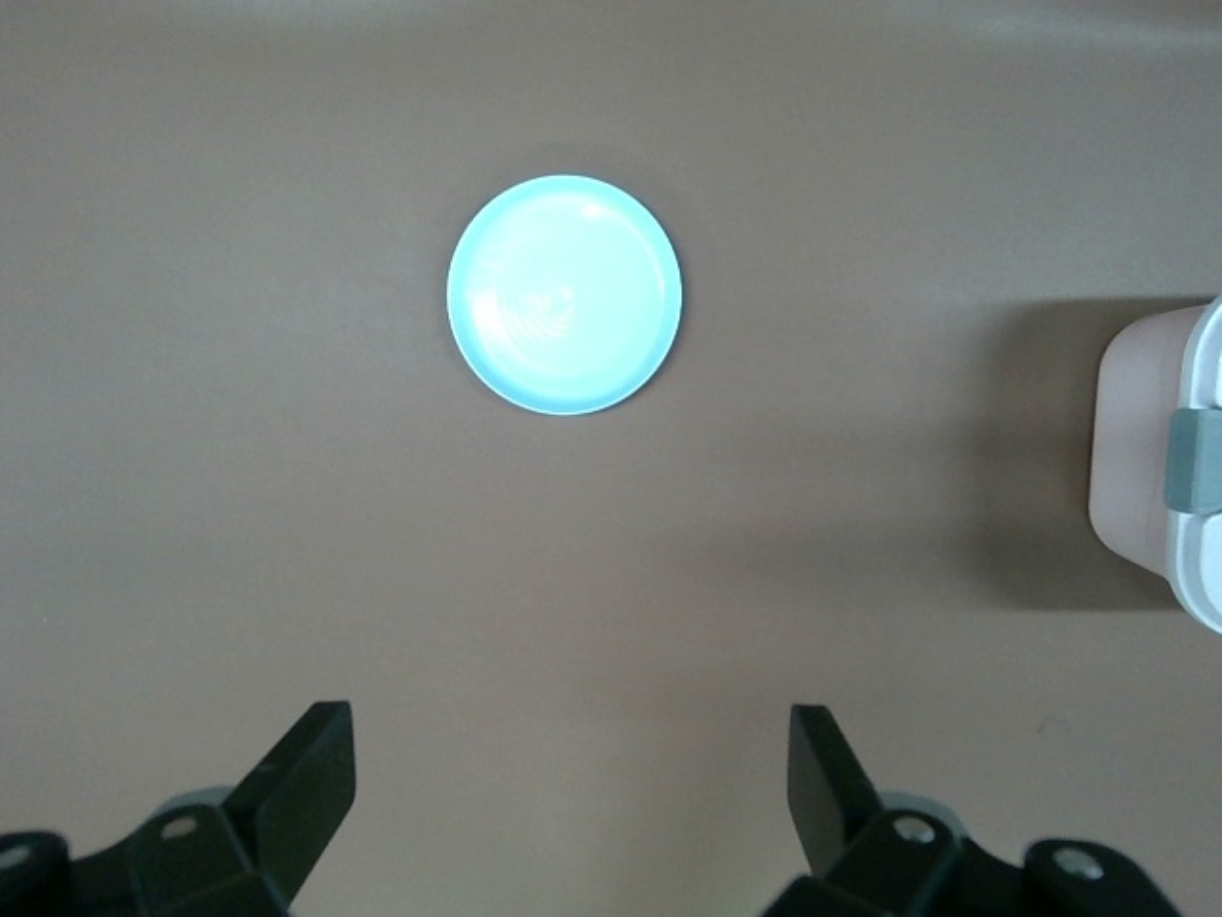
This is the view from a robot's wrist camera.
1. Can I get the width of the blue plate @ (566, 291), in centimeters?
18.4 centimeters.
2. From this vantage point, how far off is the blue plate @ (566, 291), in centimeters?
59.3 centimeters.
